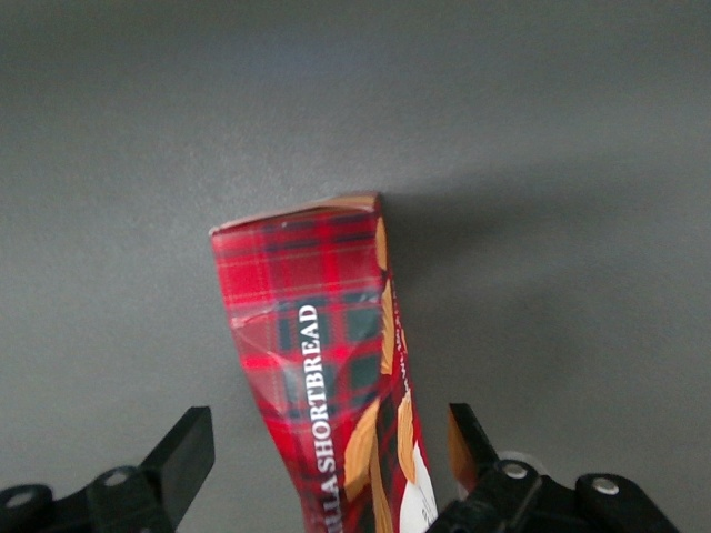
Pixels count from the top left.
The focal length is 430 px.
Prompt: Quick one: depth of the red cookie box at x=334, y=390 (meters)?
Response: I'd estimate 0.11 m.

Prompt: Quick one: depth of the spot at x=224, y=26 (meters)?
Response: I'd estimate 0.20 m.

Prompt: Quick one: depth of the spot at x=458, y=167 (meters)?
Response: I'd estimate 0.21 m.

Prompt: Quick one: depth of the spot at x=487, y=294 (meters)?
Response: I'd estimate 0.22 m.

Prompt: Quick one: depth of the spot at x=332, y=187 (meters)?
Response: I'd estimate 0.21 m.

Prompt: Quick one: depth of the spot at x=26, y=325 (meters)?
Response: I'd estimate 0.22 m.

